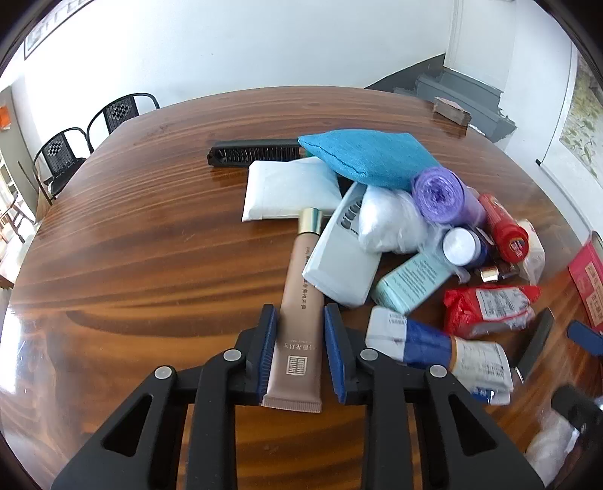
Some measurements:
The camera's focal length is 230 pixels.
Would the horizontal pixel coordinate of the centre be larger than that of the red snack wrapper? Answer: No.
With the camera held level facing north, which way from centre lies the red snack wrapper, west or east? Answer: East.
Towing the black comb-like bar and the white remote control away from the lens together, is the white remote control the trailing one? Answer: Yes.
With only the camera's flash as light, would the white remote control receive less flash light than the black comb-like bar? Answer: No.
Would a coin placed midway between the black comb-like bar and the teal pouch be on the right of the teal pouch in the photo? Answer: No.
